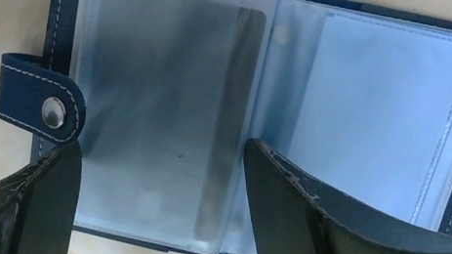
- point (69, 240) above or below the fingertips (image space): below
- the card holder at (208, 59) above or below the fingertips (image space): above
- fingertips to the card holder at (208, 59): 35 millimetres
